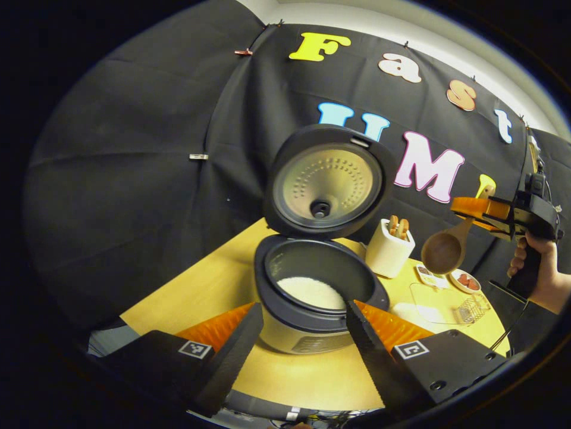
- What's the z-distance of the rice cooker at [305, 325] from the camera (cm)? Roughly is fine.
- 20cm.
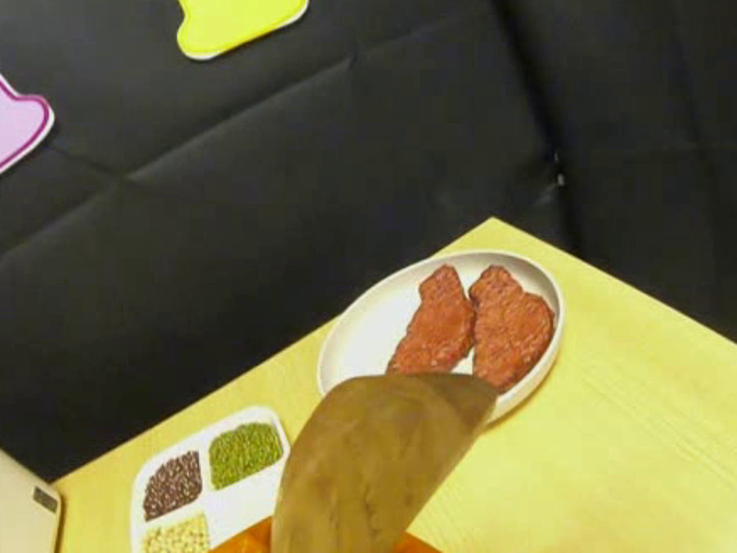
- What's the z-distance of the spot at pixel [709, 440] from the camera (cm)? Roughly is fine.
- 27cm.
